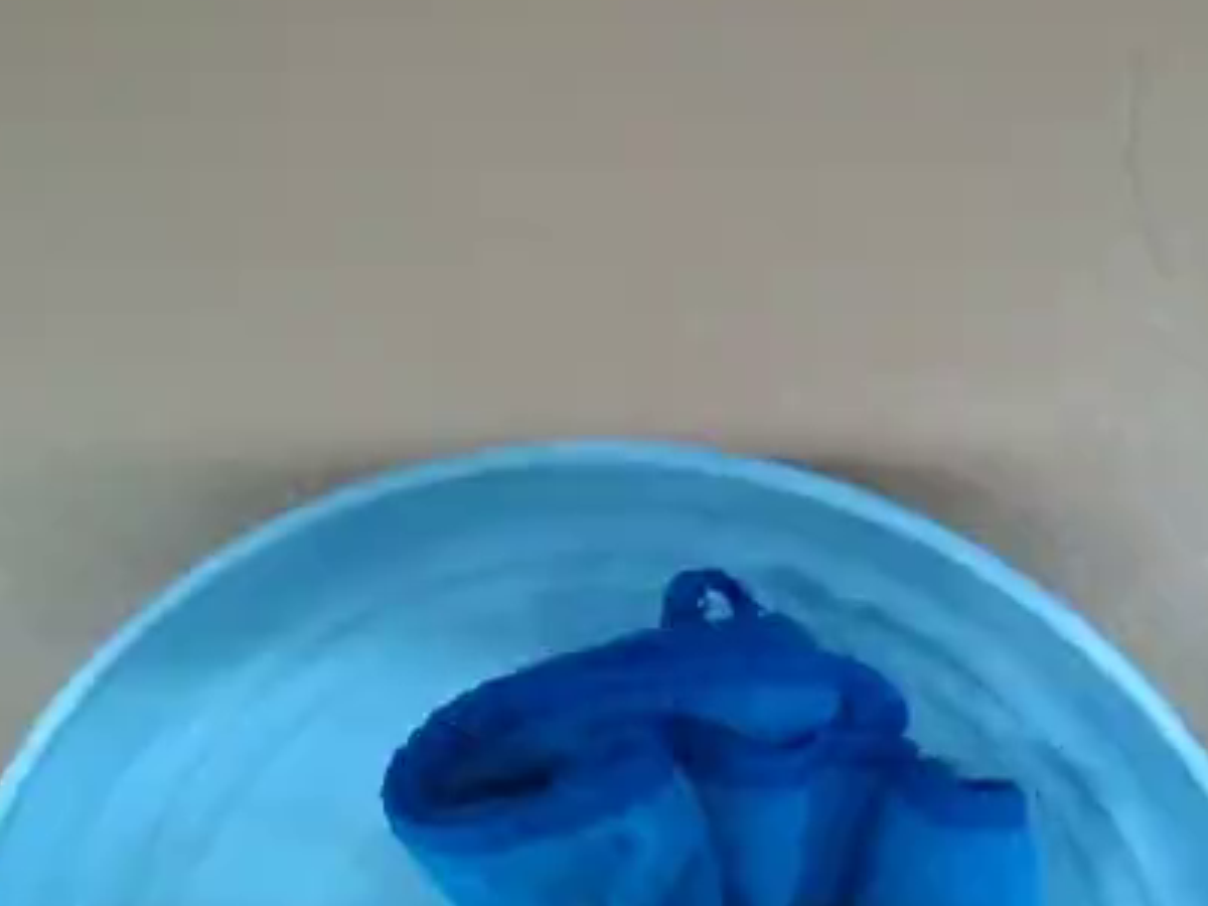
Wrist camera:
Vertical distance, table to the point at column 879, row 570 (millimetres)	16
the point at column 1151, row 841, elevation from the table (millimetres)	15
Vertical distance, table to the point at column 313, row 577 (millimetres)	18
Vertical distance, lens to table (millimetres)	176
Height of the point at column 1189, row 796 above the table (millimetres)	21
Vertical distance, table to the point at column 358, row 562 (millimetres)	17
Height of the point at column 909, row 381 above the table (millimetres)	0
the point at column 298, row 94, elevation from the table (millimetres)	0
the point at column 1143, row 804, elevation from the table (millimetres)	16
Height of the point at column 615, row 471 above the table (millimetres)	22
